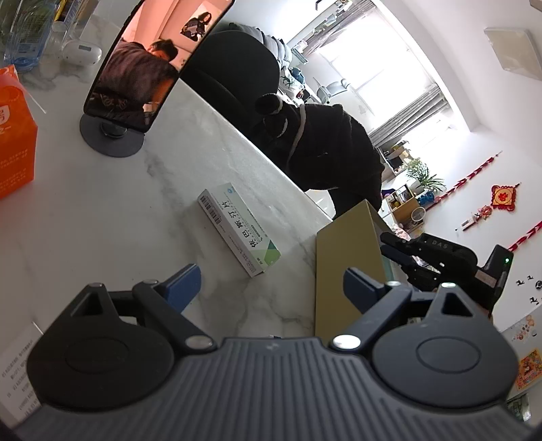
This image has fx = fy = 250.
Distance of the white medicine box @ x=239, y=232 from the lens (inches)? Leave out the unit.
11.1

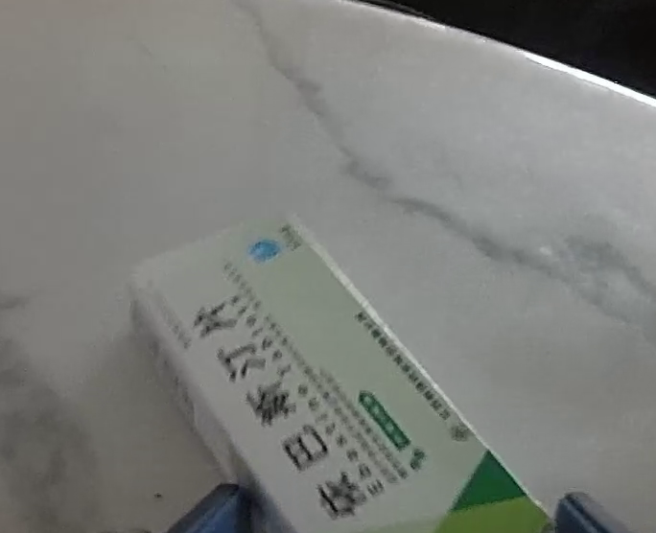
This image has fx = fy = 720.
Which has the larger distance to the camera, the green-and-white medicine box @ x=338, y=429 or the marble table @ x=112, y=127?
marble table

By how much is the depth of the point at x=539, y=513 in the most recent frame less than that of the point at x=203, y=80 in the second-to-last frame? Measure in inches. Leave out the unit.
33.2

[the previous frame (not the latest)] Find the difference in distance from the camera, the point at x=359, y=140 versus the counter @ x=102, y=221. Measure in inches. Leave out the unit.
33.0

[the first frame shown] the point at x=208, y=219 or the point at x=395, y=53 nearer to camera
point at x=208, y=219

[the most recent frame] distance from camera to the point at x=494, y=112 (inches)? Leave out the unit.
11.7

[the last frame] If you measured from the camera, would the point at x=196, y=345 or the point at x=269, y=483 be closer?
point at x=269, y=483

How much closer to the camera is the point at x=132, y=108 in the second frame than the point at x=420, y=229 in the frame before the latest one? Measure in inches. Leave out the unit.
105.8

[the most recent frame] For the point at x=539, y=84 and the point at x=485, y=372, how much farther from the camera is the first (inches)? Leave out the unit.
4.4

